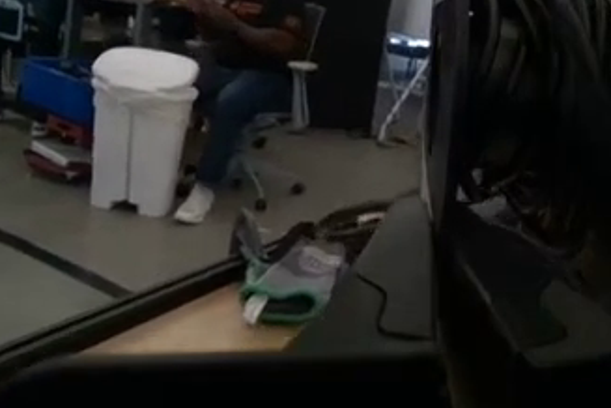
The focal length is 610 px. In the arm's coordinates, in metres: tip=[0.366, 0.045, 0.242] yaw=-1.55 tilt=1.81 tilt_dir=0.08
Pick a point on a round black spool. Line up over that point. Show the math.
Round black spool: pixel (610, 81)
Going straight down, the gripper lands at: (446, 230)
Error right in the image: about 0.024 m
Error up in the image: about 0.005 m
Image right, in the arm's axes = (cos(yaw), sin(yaw)) = (cos(-1.55), sin(-1.55)) = (0.021, -1.000)
Image up, in the arm's axes = (-sin(yaw), cos(yaw)) = (1.000, 0.021)
Move = error right * image right + error up * image up = 0.024 * (0.021, -1.000) + 0.005 * (1.000, 0.021) = (0.006, -0.024) m
Target = tip + move = (0.366, 0.045) + (0.006, -0.024) = (0.372, 0.021) m
Length of the move = sqrt(0.006^2 + (-0.024)^2) = 0.025 m
Lined up to begin with (within 0.02 m)? 0.025 >= 0.02, so no
